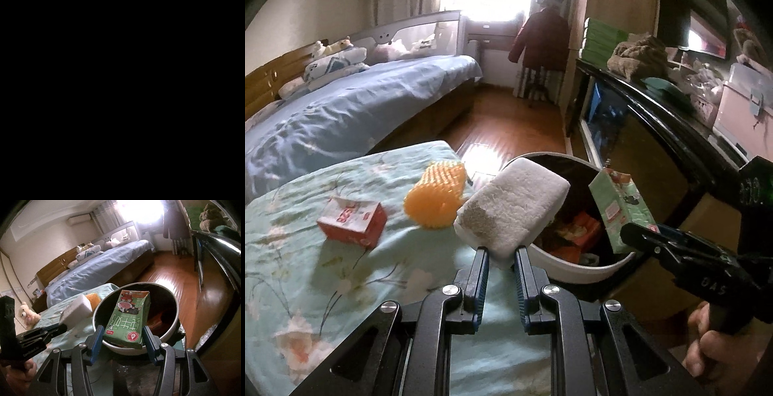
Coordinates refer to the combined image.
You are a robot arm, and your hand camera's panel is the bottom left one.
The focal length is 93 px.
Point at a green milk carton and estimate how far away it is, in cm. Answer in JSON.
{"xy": [128, 319], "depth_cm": 12.1}
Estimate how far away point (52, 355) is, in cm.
5.4
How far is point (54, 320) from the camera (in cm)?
38.3
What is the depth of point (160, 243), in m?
1.938
